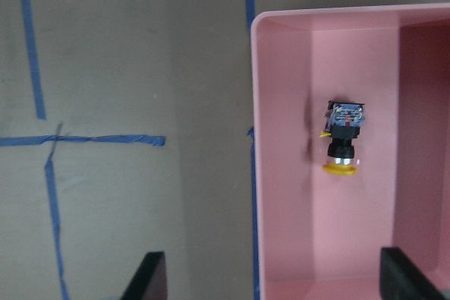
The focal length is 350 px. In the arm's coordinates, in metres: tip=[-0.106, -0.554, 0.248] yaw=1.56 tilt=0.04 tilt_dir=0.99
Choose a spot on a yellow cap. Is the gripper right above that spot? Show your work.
Yellow cap: at (344, 170)
Where the gripper would land: (248, 154)
Error right in the picture ≈ 0.100 m
Error up in the picture ≈ -0.015 m
Picture right, in the arm's axes = (cos(yaw), sin(yaw)) = (cos(1.56), sin(1.56)) = (0.011, 1.000)
Picture up, in the arm's axes = (-sin(yaw), cos(yaw)) = (-1.000, 0.011)
Move = error right · picture right + error up · picture up = 0.100 · (0.011, 1.000) + (-0.015) · (-1.000, 0.011) = (0.016, 0.100) m
Goal = tip + move = (-0.106, -0.554) + (0.016, 0.100) = (-0.090, -0.454) m
Distance to move = √(0.016² + 0.100²) = 0.101 m
Lined up (within 0.02 m)? 0.101 ≥ 0.02, so no
